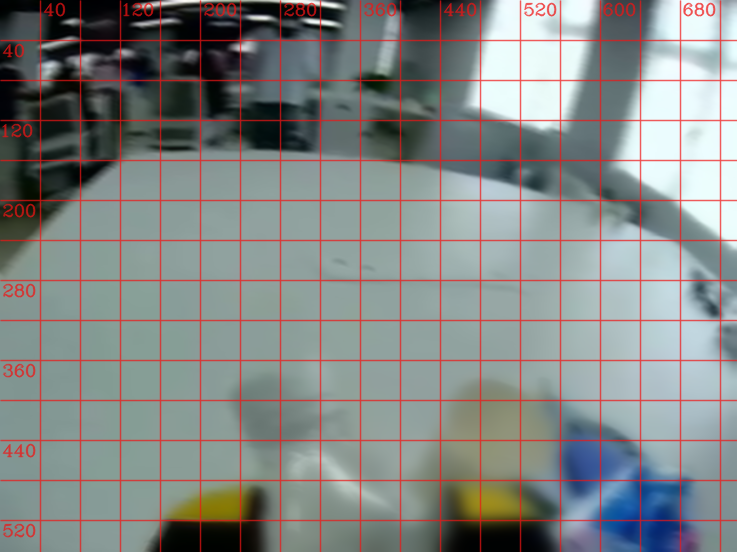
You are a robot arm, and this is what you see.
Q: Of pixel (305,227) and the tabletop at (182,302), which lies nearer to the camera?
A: the tabletop at (182,302)
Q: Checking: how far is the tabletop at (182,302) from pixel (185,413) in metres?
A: 0.14 m
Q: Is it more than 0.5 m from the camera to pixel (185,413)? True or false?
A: false
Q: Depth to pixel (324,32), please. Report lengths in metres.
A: 4.65 m
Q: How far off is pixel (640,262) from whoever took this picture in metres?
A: 0.85 m
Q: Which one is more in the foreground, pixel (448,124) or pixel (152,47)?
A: pixel (448,124)
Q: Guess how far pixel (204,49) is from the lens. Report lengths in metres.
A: 2.38 m
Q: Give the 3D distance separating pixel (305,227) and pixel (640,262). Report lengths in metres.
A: 0.92 m
